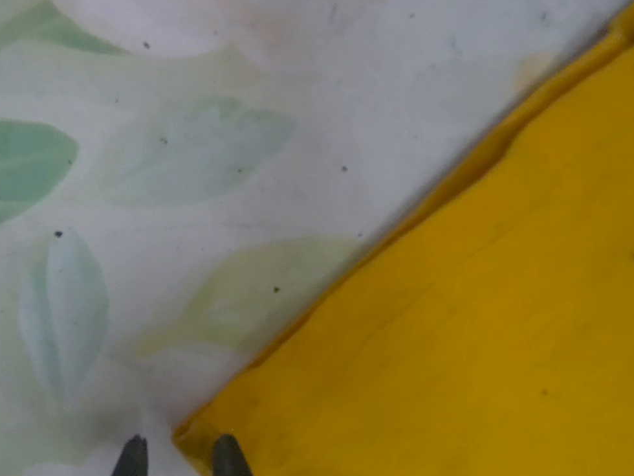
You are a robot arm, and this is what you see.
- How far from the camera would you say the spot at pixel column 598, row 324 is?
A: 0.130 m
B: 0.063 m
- A
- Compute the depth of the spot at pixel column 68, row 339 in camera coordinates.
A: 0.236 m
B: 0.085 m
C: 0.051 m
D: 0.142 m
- B
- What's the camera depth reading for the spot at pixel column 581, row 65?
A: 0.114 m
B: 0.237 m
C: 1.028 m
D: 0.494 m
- A
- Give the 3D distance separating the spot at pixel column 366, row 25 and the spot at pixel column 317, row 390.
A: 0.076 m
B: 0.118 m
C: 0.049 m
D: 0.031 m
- A
